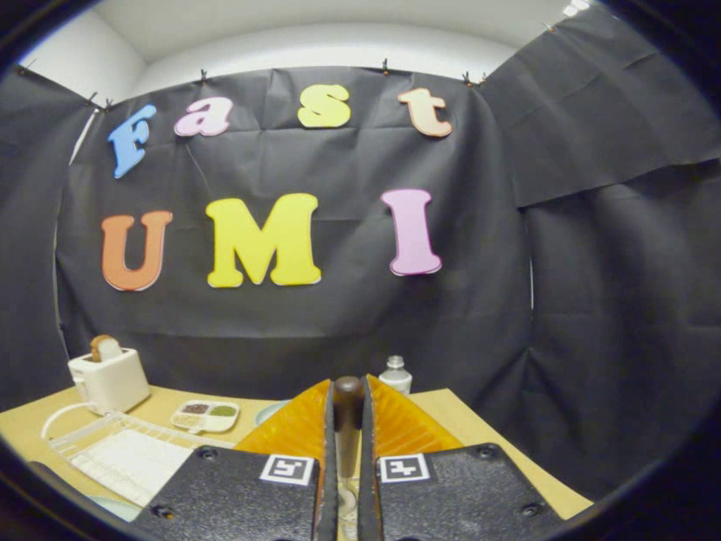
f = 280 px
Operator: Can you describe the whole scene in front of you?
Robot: I see a light wooden table with a white toaster holding bread, a white wire rack, a small divided dish and a bottle near the back. Behind it hangs black fabric with colourful letters spelling "Fast UMI". My gripper is in the foreground, with a dark, rounded object between its fingers.
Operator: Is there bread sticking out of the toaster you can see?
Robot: Yes, there is.
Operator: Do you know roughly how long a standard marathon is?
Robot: About 42.2 kilometres
Operator: Which of these is closer to the viewer: the point at (505,202) or the tan table @ (479,425)?
Robot: The tan table @ (479,425).
Operator: What's the camera's distance to the small divided dish @ (206,416)?
Robot: 51.1 cm.
Operator: Identify whichever of the point at (146,324) and the point at (440,106) lies farther from the camera.
Robot: The point at (440,106).
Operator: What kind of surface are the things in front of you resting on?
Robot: A light wooden table
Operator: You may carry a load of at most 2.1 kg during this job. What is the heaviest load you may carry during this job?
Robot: 2.1 kg
